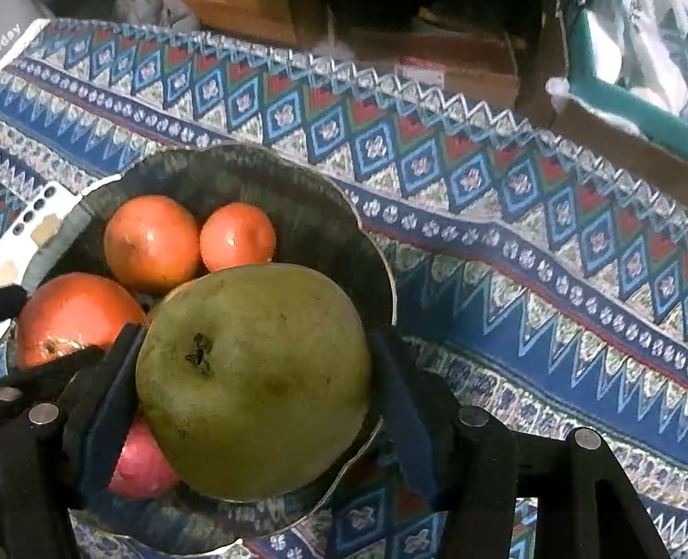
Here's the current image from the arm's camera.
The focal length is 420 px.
Determine whether pixel column 336, row 254 is positioned at a distance of less than 10 centimetres from the camera. Write 1 for yes and 0 for no.
0
How far back from the lens is pixel column 591, row 272? Roughly is fine. Write numbers in words.
Twenty-four centimetres
How much further from the camera does pixel column 33, row 67 appear to be than pixel column 163, row 177? Roughly is fine. Write numbers in words.
Five centimetres
Estimate how far from the lens pixel column 402, row 442 is. Roughly is fine. Write numbers in words.
Nine centimetres
